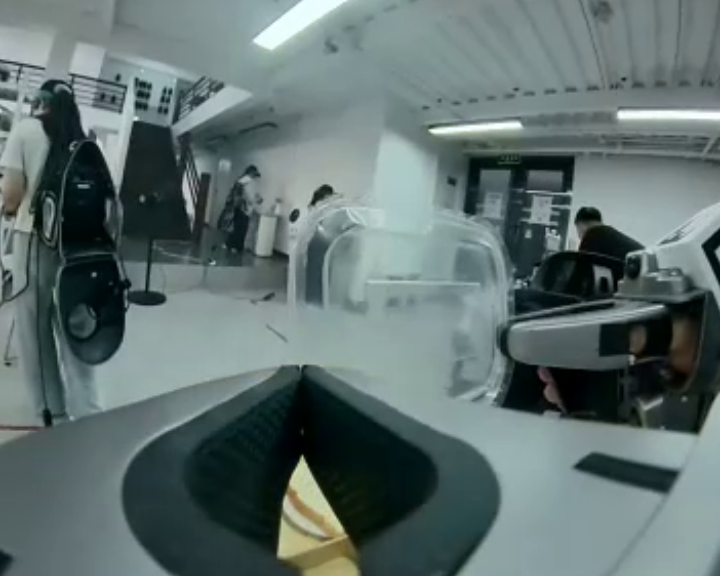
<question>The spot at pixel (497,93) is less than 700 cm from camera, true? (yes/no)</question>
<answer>Yes</answer>
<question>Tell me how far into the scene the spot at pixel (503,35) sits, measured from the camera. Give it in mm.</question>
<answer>2041 mm</answer>
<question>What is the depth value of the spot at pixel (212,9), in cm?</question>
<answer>182.5 cm</answer>
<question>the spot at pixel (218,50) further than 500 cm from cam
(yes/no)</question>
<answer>No</answer>
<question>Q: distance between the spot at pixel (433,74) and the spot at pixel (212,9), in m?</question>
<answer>2.440 m</answer>
